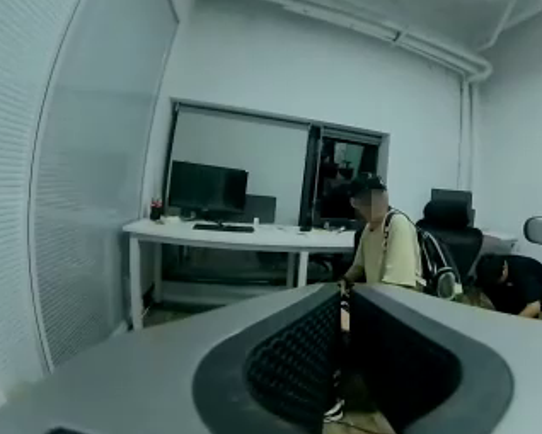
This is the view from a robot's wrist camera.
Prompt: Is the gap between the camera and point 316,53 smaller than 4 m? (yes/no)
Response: Yes

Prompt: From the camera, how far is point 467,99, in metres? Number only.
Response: 2.37

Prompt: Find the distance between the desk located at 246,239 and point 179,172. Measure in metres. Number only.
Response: 0.79

